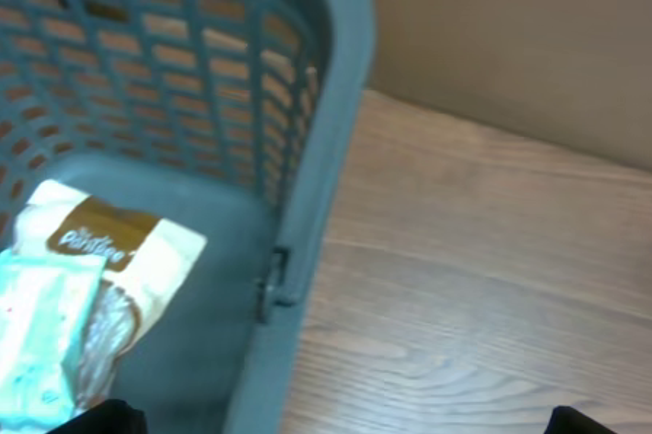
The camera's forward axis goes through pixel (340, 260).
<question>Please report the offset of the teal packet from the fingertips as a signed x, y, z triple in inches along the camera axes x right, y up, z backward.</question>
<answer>(-8.7, -2.2, -9.0)</answer>
